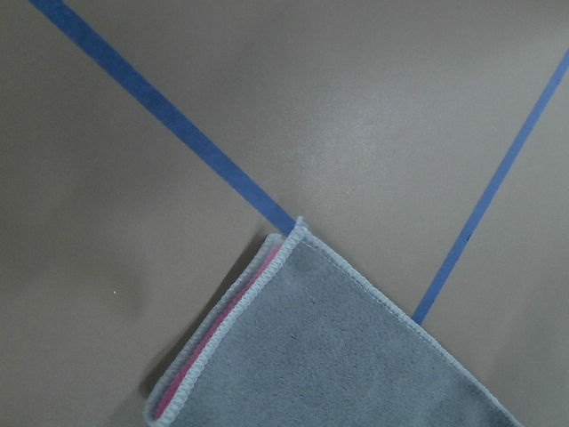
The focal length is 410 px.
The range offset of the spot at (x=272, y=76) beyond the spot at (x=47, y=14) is 0.046 m.
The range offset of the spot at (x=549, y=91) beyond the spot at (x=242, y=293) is 0.110 m.
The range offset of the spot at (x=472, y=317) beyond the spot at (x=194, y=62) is 0.090 m.
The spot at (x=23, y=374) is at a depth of 0.176 m.
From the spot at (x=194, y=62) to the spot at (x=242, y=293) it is 0.117 m.
